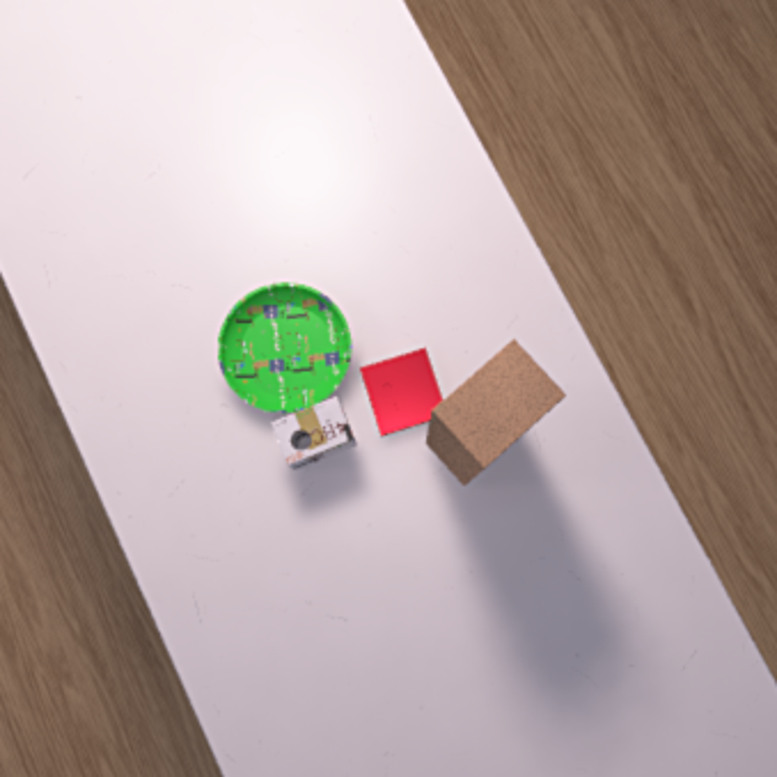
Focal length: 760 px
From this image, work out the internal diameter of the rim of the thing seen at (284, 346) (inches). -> 5.0 inches
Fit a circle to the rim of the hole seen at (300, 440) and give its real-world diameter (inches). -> 0.8 inches
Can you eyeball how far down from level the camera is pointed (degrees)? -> 79 degrees
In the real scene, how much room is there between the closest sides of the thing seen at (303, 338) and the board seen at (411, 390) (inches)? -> 0.5 inches
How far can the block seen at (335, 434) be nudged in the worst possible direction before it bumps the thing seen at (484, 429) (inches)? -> 2.7 inches
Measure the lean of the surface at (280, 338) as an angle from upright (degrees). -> 90 degrees
